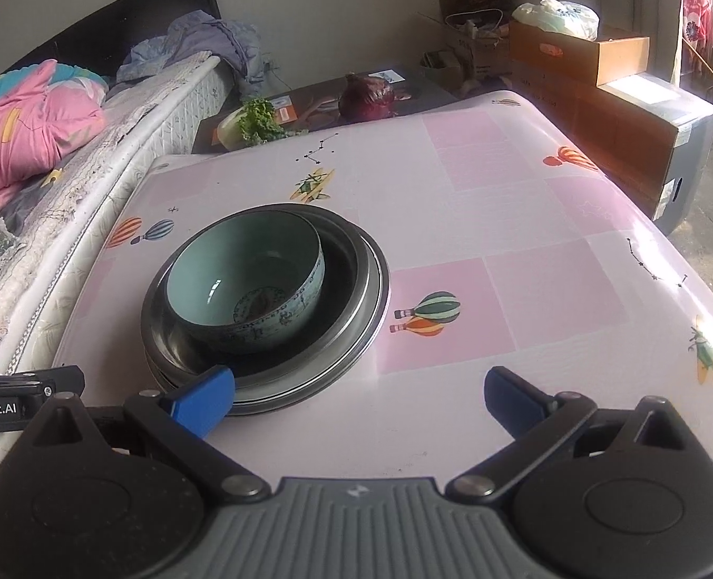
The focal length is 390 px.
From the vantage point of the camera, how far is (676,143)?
2.013 ft

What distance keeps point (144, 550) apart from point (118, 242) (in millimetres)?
516

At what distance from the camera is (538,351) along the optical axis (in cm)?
25.4

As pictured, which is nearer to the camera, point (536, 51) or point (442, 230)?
point (442, 230)

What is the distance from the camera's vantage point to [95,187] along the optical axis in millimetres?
567

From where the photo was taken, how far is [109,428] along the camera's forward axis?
0.077 m

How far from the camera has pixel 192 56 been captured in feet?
3.781

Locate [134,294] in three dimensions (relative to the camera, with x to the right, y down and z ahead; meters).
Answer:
(-0.236, 0.007, 0.372)

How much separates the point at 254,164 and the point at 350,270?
1.044 feet

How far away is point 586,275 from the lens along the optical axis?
288 millimetres

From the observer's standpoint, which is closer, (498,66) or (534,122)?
(534,122)

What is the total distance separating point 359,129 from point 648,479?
54.9cm

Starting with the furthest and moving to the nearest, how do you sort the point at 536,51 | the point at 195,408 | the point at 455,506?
the point at 536,51 > the point at 195,408 > the point at 455,506

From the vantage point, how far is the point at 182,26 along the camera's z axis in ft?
4.300

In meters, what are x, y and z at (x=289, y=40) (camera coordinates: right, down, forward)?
(-0.318, -1.176, 1.581)

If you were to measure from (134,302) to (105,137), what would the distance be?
51.6 cm

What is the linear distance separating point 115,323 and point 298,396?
24.9 cm

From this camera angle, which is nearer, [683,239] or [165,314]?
[165,314]

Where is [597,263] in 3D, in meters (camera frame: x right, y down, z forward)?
(0.207, -0.021, 0.293)

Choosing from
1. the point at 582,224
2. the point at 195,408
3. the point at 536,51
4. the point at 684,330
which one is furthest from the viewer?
the point at 536,51

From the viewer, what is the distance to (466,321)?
284mm

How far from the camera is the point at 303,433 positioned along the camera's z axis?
0.808 feet

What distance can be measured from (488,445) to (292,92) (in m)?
0.899
